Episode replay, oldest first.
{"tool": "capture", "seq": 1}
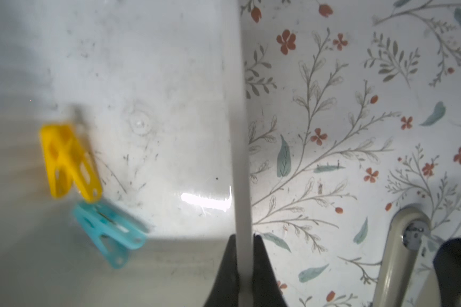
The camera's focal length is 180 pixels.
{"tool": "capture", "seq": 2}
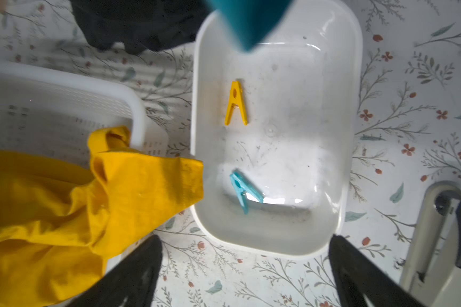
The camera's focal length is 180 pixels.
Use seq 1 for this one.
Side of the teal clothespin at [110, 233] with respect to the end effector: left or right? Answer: left
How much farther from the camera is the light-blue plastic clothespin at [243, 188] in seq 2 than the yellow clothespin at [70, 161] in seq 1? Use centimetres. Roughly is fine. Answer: 13 cm
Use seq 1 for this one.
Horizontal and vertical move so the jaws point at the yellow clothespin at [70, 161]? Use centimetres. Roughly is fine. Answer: left 12 cm, up 3 cm
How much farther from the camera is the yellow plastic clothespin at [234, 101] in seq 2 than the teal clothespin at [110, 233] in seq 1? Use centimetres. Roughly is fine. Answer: 11 cm
